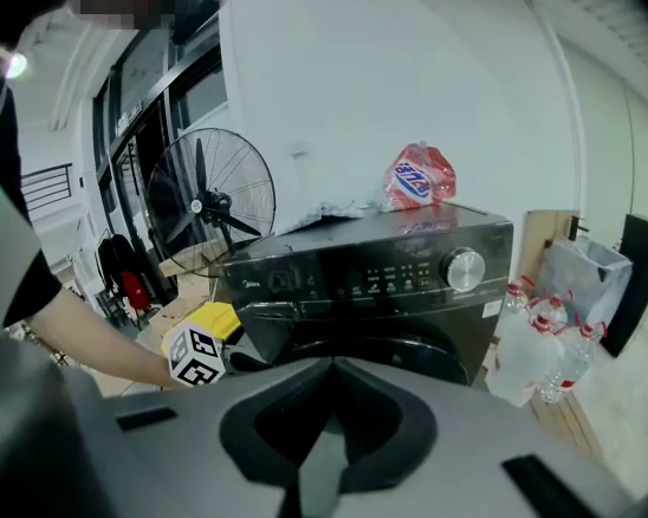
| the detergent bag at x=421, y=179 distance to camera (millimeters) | 435 |
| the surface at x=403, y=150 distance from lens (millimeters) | 463 |
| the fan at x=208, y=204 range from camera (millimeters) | 816 |
